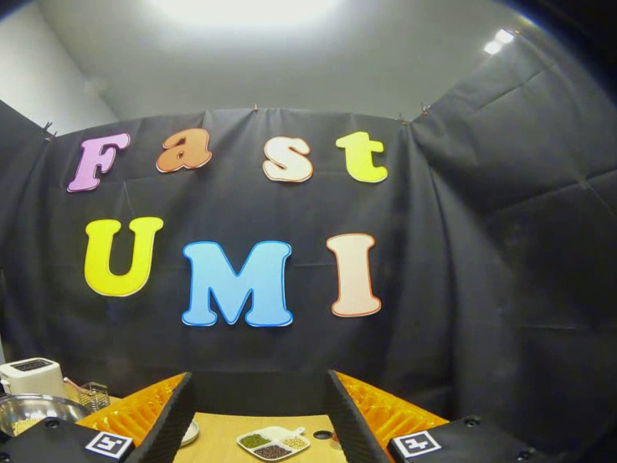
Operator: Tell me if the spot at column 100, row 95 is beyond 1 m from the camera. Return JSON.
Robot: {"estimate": true}
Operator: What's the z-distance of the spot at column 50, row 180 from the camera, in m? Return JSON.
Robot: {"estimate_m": 0.823}
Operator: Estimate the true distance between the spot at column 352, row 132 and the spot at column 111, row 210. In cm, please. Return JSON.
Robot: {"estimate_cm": 104.0}
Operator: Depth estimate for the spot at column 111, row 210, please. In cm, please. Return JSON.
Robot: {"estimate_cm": 83.7}
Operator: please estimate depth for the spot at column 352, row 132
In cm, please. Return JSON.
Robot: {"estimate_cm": 107.3}
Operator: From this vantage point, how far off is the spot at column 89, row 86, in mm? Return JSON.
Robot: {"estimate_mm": 1457}
